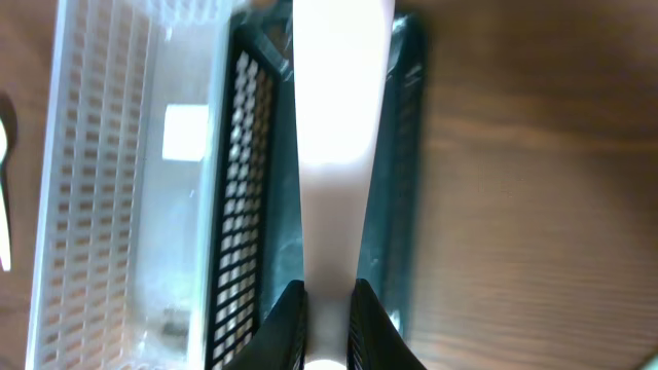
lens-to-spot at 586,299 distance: 9.9 inches
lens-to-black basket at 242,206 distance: 9.3 inches
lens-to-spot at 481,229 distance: 10.4 inches
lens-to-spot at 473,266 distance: 10.4 inches
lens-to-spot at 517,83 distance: 10.3 inches
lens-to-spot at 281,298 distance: 3.3 inches
